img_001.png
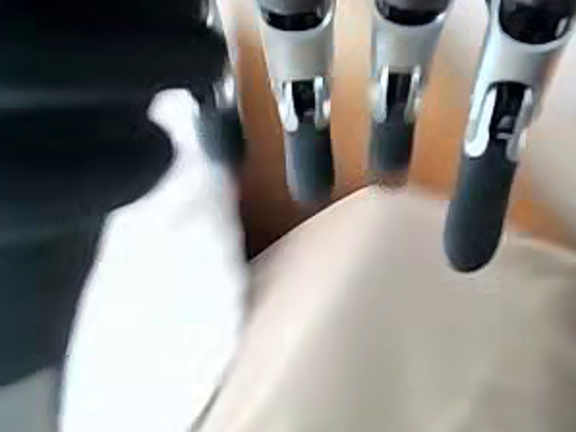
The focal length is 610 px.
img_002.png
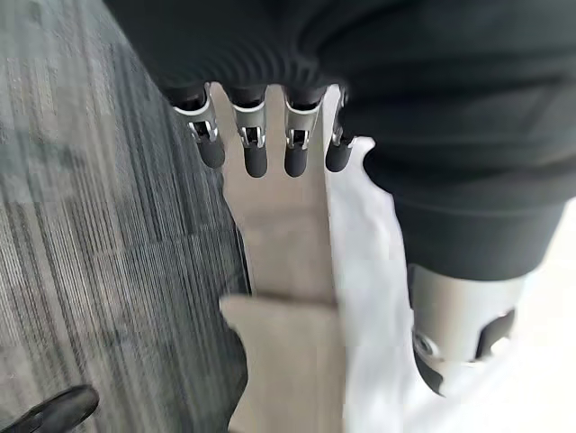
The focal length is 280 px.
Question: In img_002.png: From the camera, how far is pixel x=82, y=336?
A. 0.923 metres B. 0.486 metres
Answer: B. 0.486 metres

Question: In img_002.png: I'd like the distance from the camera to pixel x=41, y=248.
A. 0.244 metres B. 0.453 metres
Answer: B. 0.453 metres

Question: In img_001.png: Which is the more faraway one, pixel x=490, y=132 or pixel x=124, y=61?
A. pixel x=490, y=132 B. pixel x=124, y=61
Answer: A. pixel x=490, y=132

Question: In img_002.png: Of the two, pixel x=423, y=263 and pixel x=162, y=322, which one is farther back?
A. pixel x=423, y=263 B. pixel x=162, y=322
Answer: B. pixel x=162, y=322

